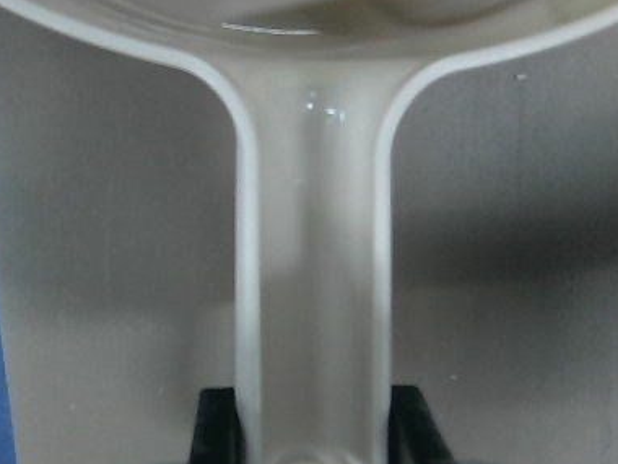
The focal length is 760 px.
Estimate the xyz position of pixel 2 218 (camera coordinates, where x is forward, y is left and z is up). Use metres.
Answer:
(0.216, 0.089, 0.004)

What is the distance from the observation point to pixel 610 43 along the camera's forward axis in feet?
0.721

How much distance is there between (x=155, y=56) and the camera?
0.467ft

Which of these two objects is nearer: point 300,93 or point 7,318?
point 300,93

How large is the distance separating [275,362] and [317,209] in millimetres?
31

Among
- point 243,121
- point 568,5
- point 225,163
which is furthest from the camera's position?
point 225,163

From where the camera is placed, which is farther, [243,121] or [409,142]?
[409,142]

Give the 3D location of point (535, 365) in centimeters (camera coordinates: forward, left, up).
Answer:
(23.5, -6.9, -4.1)

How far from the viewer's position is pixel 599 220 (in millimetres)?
228

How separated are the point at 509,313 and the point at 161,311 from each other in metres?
0.104

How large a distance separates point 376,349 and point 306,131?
0.045 metres

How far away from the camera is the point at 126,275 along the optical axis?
22.2 centimetres

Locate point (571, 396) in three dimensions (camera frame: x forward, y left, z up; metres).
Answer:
(0.238, -0.080, -0.050)

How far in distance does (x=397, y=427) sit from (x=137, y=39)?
90 mm

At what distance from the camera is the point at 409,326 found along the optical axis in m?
0.230

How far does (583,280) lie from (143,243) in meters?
0.130

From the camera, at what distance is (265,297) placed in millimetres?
147

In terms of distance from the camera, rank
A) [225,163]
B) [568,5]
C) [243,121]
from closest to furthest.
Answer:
1. [243,121]
2. [568,5]
3. [225,163]

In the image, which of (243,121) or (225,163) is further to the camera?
(225,163)

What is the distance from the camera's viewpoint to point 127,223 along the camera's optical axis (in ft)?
0.718

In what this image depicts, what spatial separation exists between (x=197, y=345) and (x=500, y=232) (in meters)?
0.096

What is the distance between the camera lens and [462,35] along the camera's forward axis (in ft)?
0.624

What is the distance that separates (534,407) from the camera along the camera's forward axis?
23.8 centimetres
